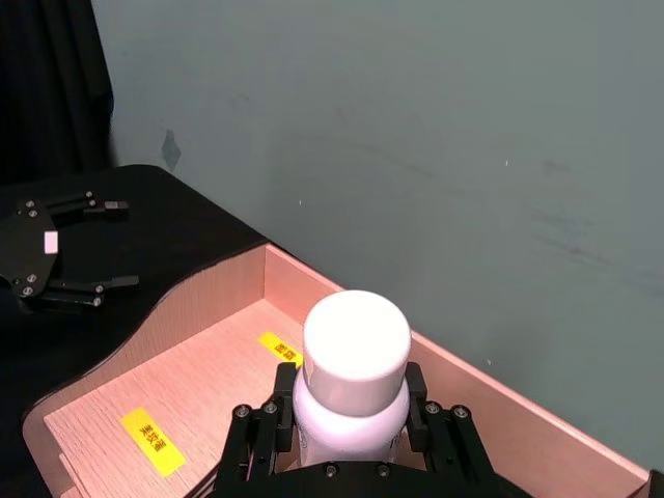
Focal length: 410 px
Prompt: farther from camera: the point at 194,93 than the point at 534,236? Format: JSON
Response: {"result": true}

Prompt: How far is it from the point at 215,114 over to the point at 48,258? I need it in mm. Format: JSON
Response: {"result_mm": 379}

Prompt: farther from camera: the point at 515,169 than the point at 45,245? Format: JSON
Response: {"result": true}

